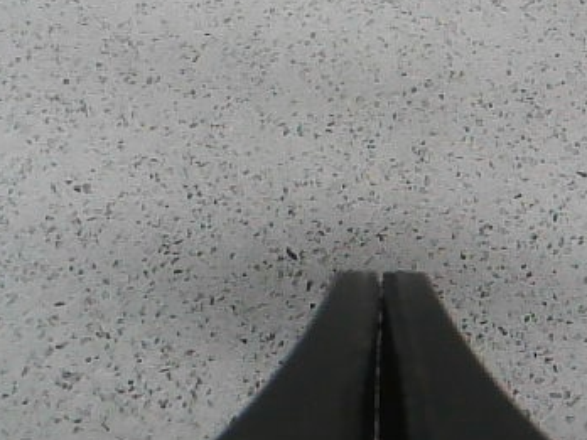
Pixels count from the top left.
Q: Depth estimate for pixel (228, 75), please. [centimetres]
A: 33.6 cm.
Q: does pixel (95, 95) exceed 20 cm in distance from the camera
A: Yep.
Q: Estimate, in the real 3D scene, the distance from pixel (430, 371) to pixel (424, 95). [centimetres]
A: 24.8 cm.
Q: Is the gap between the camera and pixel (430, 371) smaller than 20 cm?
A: Yep.
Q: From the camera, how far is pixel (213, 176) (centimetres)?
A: 32.0 cm.
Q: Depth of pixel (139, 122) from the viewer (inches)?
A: 13.1 in.
